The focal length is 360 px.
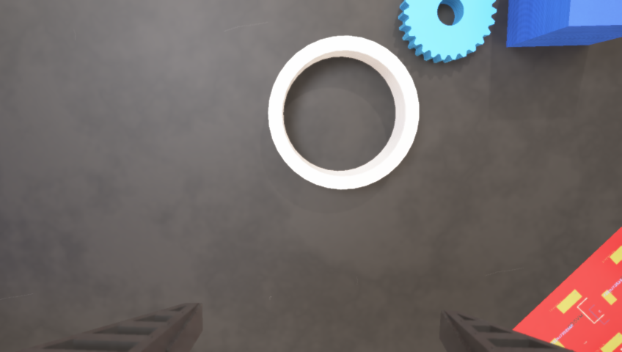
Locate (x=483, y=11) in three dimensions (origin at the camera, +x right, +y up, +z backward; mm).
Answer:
(106, 101, -223)

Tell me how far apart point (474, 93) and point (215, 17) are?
0.178m

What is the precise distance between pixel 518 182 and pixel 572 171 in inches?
1.54

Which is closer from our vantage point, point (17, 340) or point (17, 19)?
point (17, 19)

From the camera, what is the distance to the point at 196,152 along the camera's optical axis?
24.5 centimetres

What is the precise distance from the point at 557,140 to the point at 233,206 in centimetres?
22.9

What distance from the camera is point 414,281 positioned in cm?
26.5

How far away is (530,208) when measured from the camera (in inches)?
10.19

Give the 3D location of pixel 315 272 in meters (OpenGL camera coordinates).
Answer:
(0.003, -0.069, -0.261)

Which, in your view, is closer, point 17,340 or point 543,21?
point 543,21

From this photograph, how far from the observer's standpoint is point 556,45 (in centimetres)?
24.1

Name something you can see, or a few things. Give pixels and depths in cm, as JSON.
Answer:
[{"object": "gear", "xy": [442, 36], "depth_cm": 22.5}]

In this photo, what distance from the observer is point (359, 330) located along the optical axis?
0.884 feet

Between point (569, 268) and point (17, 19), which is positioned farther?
point (569, 268)

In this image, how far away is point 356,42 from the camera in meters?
0.213

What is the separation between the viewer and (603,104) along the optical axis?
0.815 ft

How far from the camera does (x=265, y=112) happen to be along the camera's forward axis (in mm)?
242

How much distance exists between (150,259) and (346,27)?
0.681 feet
